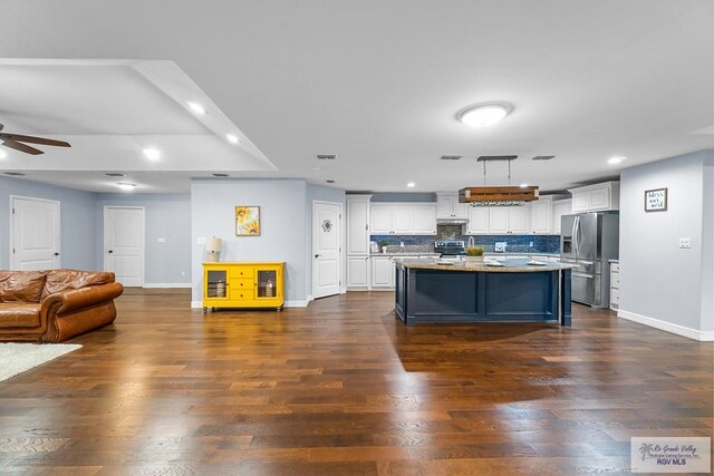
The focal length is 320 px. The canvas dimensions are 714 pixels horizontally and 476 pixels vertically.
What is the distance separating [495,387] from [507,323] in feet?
7.44

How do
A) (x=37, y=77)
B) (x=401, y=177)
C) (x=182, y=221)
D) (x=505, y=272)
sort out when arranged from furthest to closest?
(x=182, y=221) > (x=401, y=177) > (x=505, y=272) > (x=37, y=77)

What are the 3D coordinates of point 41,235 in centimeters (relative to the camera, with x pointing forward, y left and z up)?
(669, 663, 5)

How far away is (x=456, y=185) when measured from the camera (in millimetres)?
6664

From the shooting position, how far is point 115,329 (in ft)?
14.5

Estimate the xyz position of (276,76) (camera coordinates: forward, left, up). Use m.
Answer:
(2.13, 0.54, 1.09)

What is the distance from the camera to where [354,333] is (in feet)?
13.8

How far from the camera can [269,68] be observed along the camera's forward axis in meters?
2.04

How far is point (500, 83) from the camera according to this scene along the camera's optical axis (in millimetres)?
2193

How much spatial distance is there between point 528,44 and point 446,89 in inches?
24.8

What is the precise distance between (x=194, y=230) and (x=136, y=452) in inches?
175

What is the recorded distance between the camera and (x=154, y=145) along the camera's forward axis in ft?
16.1

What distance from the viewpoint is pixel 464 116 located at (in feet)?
8.97

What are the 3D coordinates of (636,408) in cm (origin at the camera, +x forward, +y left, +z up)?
(238, -209, -128)

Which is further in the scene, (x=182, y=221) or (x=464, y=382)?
(x=182, y=221)

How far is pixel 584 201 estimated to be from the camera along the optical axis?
617cm

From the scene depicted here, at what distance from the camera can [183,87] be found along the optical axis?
2627 millimetres

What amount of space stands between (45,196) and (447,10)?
28.8 feet

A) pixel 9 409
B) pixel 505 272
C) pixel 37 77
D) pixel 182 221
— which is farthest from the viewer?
pixel 182 221

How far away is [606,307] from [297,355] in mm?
5629

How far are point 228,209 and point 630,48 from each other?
5628mm

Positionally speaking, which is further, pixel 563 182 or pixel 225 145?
pixel 563 182

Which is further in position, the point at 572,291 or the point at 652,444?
the point at 572,291
